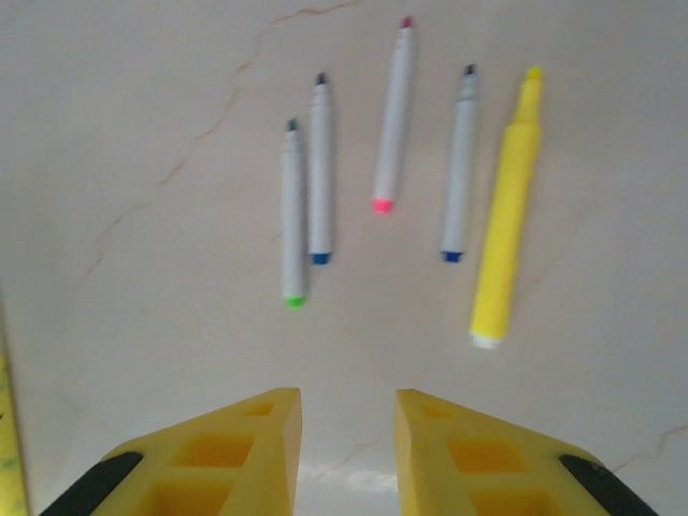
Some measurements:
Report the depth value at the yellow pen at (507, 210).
About 18.1 centimeters.
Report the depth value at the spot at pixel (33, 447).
About 22.9 centimeters.
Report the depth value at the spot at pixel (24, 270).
About 22.2 centimeters.
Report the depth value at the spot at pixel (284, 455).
About 7.1 centimeters.
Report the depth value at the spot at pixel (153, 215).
About 21.2 centimeters.
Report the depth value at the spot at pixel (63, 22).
About 21.0 centimeters.
